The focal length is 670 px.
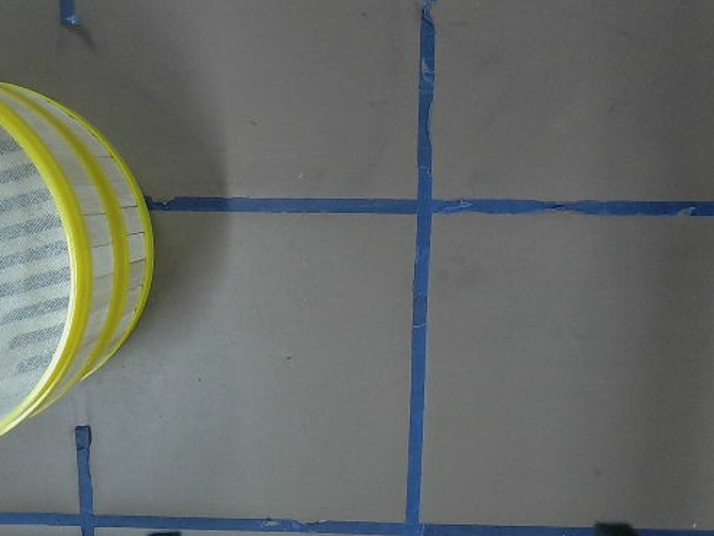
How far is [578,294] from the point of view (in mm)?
475

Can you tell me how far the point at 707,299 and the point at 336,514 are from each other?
1.013 feet

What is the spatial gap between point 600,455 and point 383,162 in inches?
10.45

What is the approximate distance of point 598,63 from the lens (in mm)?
457

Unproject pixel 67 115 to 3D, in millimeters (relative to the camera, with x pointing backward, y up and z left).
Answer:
(-439, 100, 190)

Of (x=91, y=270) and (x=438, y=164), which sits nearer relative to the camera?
(x=91, y=270)

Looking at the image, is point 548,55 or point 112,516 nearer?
point 548,55

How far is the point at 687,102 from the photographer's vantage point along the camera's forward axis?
1.506 ft

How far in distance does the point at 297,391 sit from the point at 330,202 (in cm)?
14.0

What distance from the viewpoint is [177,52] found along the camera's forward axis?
0.459 meters

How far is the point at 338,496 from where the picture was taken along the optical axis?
1.626 feet

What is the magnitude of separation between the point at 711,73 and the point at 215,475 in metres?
0.448

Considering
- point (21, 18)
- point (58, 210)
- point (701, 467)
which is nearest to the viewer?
point (58, 210)

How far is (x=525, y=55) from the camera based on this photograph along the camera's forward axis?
45.7 cm

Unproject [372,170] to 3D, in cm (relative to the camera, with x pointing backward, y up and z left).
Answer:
(-46.8, 6.8, -1.1)

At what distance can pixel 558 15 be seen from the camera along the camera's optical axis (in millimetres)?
454

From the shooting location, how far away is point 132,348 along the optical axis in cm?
48.3

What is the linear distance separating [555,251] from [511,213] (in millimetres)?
40

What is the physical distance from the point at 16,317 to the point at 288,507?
23.8 cm

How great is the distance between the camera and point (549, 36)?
0.456 m

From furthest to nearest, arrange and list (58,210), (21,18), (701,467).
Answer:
(701,467), (21,18), (58,210)

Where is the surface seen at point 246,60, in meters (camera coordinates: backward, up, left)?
(-0.460, 0.141, 0.075)
